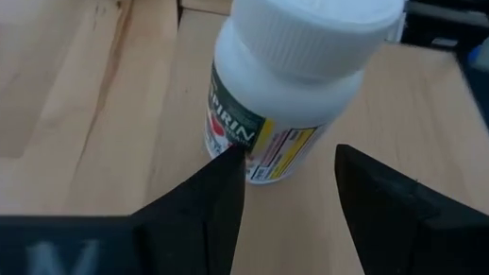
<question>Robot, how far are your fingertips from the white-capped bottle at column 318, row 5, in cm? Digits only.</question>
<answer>5.7</answer>
